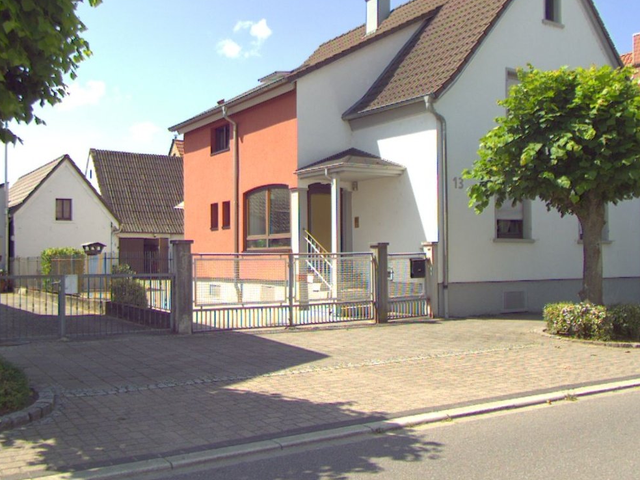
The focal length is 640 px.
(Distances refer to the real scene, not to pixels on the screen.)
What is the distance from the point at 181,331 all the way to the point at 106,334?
4.34ft

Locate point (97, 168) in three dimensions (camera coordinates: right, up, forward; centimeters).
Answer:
(-1340, 411, 3718)

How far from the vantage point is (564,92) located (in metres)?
12.2

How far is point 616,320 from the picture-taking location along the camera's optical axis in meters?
12.4

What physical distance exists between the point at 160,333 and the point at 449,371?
5.02 meters

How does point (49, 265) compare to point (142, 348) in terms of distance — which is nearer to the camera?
point (142, 348)

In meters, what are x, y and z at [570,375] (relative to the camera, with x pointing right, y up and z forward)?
(3.20, -1.69, 8.84)

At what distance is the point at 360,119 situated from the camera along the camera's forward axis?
16731 mm

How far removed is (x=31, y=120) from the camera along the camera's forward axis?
6611 millimetres

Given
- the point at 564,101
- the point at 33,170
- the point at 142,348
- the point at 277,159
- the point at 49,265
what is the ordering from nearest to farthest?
the point at 142,348 → the point at 564,101 → the point at 277,159 → the point at 49,265 → the point at 33,170

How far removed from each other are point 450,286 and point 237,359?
7554 millimetres

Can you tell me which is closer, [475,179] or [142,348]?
[142,348]

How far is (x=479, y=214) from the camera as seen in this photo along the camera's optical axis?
16.0 m

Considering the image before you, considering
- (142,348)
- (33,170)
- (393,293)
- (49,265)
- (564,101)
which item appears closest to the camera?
(142,348)

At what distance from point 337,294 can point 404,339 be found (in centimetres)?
245

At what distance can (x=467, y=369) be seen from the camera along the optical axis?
895 cm

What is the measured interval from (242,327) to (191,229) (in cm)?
936

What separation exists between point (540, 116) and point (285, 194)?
8872 mm

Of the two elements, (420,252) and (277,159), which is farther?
(277,159)

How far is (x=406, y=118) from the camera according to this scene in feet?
50.9

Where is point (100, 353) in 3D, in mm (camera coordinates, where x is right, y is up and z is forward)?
(-3193, -1594, 8972)

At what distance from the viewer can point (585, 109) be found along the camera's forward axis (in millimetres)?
11796

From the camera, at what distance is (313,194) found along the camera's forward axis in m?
16.9
